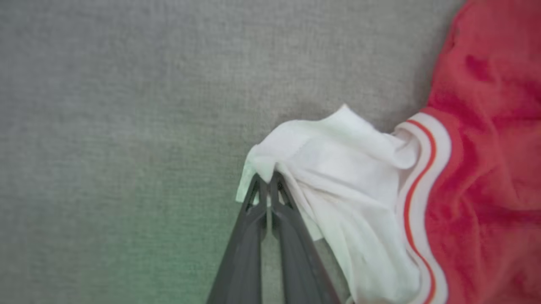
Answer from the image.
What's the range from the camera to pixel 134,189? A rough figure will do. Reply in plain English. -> Pixel 134,189 lies at roughly 10cm from the camera.
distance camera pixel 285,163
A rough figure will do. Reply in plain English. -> Seen from the camera, pixel 285,163 lies at a depth of 10cm.
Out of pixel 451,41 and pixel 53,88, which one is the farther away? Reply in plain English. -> Out of pixel 451,41 and pixel 53,88, the one further from the camera is pixel 451,41.
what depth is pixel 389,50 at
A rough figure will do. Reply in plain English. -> From the lens, pixel 389,50 is about 12cm away.
